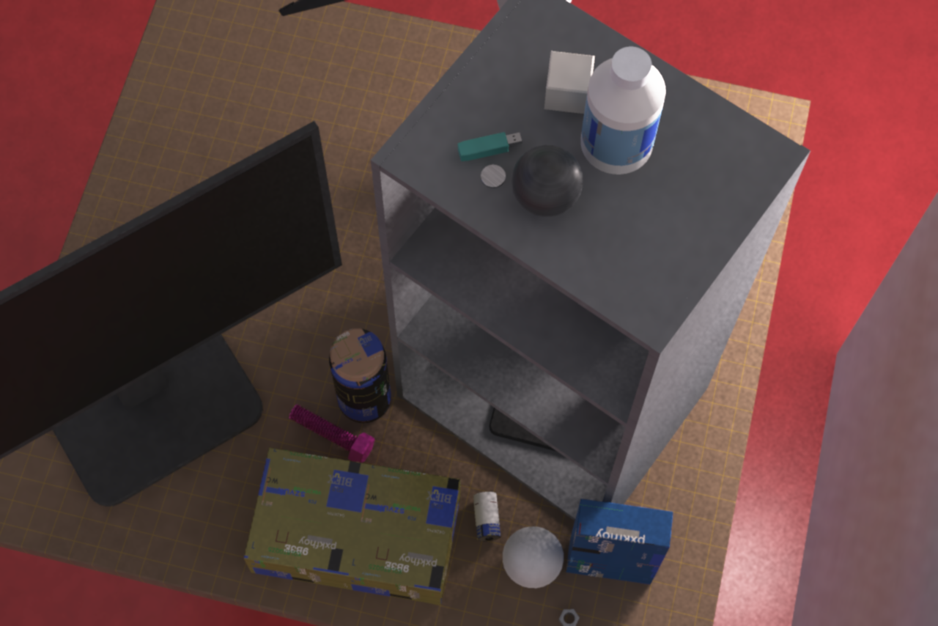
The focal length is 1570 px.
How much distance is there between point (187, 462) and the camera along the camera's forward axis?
1.782 metres

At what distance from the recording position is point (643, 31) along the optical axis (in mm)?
2930

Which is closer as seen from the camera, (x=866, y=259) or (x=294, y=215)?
(x=294, y=215)

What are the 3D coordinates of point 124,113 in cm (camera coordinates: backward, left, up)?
(-195.9, 43.0, 24.9)

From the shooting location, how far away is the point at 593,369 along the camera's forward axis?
4.648 feet

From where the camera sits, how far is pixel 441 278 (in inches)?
57.08

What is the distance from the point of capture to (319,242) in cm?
169.5

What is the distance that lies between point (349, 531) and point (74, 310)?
0.389 meters

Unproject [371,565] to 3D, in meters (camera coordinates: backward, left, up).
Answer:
(-1.675, 0.104, -0.269)

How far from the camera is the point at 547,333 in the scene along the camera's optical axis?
1.430 m

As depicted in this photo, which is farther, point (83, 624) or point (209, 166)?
point (83, 624)

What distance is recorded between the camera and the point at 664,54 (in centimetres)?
291.1

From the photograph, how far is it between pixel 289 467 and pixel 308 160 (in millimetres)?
371

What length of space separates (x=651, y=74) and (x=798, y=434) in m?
1.545

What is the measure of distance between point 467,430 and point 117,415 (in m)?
0.401

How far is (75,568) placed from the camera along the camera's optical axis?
2.541 m

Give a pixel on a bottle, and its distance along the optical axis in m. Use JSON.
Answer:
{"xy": [622, 112], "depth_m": 1.195}

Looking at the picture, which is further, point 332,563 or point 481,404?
point 481,404

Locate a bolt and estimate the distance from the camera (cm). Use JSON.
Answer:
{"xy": [334, 434], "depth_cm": 177.8}
